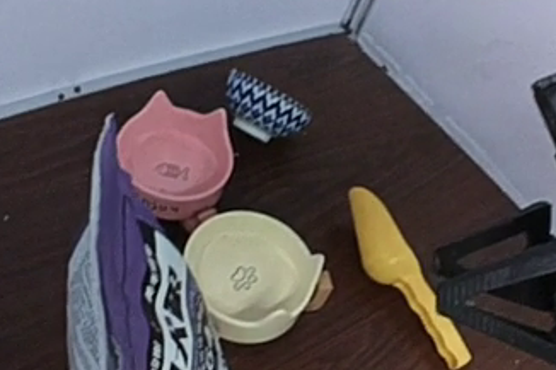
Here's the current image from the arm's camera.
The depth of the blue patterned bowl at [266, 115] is 643mm.
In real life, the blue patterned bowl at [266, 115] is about 96mm long.
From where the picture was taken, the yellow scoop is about 597mm away.
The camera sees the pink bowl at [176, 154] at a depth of 610mm.
